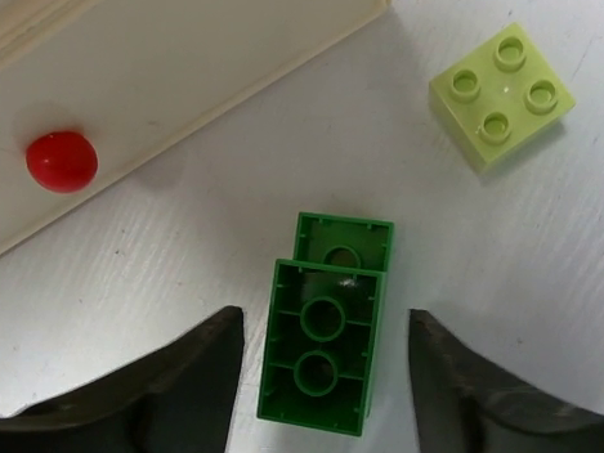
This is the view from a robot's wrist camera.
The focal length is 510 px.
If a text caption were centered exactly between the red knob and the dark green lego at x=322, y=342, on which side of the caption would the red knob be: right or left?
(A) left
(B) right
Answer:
A
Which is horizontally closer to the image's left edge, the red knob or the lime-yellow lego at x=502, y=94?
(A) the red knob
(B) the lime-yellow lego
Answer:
A
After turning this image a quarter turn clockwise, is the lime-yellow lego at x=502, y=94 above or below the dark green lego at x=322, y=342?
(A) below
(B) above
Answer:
A
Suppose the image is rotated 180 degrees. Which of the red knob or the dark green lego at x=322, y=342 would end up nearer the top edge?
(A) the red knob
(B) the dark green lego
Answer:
B
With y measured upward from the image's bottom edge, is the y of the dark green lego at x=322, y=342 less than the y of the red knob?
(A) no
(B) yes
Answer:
B
